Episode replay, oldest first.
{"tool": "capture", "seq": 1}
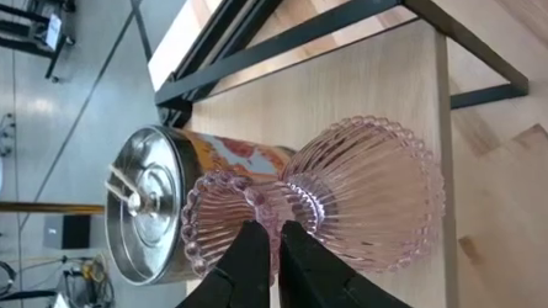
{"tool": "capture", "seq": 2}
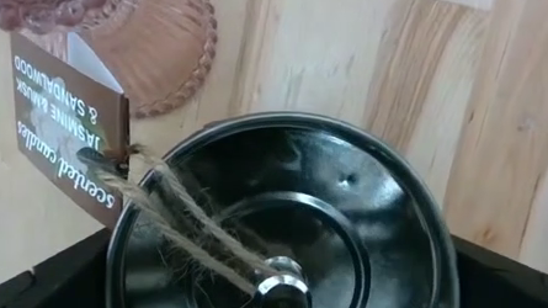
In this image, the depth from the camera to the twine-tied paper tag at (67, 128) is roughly nine centimetres.
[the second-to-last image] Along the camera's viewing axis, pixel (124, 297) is two hundred forty-five centimetres out.
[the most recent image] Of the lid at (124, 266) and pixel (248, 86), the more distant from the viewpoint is pixel (248, 86).
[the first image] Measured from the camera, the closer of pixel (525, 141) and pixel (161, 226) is pixel (161, 226).
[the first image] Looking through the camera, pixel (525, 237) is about thirty centimetres away.
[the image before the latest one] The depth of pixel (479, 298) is thirty-one centimetres.
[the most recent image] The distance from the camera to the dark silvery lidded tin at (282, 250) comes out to nine centimetres.
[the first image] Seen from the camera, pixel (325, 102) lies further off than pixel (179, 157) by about six centimetres.
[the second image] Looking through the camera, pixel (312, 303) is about nine centimetres away.
